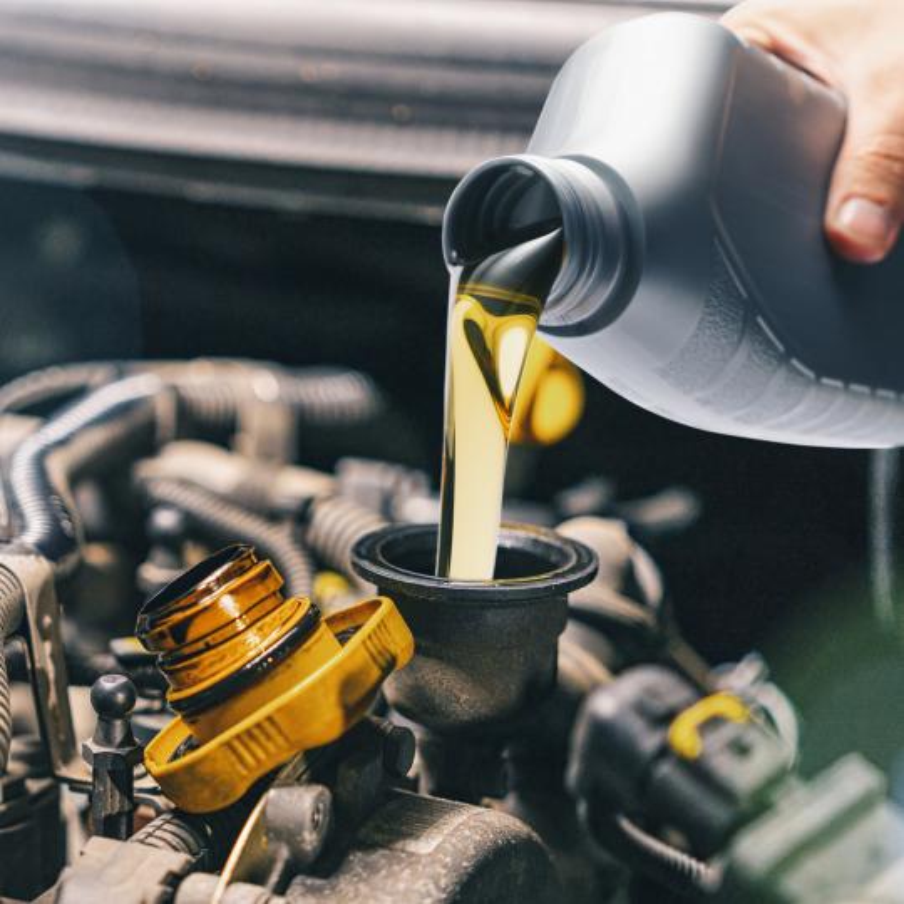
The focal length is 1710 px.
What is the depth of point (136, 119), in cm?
61.4
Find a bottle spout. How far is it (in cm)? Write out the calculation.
Pixel: (544, 211)
Edge pixels: (466, 176), (633, 287)
Span in pixels = √((633 - 466)² + (287 - 176)²) = 201 px
Actual span ≈ 4.6 cm
Distance from the camera = focal length · actual span / span in pixels = 1710 · 4.6 / 201 = 39.1 cm
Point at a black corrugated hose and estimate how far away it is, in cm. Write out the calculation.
Pixel: (76, 451)
Edge pixels: (15, 544), (144, 375)
Span in pixels = √((144 - 15)² + (544 - 375)²) = 213 px
Actual span ≈ 6.6 cm
Distance from the camera = focal length · actual span / span in pixels = 1710 · 6.6 / 213 = 53.0 cm
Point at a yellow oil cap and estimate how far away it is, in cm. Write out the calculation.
Pixel: (258, 673)
Edge pixels: (144, 754), (389, 600)
Span in pixels = √((389 - 144)² + (754 - 600)²) = 289 px
Actual span ≈ 5.9 cm
Distance from the camera = focal length · actual span / span in pixels = 1710 · 5.9 / 289 = 34.9 cm
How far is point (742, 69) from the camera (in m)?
0.42
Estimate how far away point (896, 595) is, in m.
0.61
